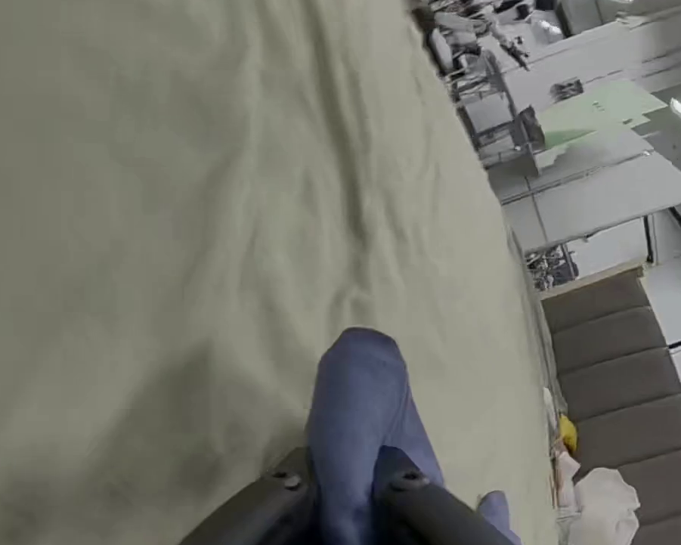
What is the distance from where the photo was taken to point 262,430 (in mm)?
142

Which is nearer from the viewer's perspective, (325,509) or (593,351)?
(325,509)

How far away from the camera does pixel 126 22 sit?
0.129 m

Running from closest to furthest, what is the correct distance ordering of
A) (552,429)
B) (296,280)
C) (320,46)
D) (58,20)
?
1. (58,20)
2. (296,280)
3. (320,46)
4. (552,429)

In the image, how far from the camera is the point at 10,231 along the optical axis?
84mm

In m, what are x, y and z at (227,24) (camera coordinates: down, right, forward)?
(-0.125, -0.058, 0.189)

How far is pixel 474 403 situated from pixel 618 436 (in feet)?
2.715

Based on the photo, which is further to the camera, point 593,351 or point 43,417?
point 593,351

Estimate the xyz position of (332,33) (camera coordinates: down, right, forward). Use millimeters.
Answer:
(-204, -8, 330)

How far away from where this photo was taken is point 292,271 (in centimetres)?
18.5

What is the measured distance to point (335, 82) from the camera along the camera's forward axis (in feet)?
0.975

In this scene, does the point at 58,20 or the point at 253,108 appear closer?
the point at 58,20

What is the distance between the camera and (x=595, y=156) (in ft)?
11.153

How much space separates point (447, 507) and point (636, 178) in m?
3.664

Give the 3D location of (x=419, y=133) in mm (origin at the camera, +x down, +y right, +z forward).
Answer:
(-174, 99, 511)

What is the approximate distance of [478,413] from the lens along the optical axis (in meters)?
0.372

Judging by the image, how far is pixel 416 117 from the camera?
525 mm

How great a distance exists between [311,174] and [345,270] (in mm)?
55

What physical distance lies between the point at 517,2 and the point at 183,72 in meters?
4.228

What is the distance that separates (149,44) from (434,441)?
0.897 ft

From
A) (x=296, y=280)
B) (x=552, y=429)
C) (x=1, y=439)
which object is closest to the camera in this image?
(x=1, y=439)

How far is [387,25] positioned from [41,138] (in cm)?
60.9

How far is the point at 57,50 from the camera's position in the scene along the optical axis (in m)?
0.101
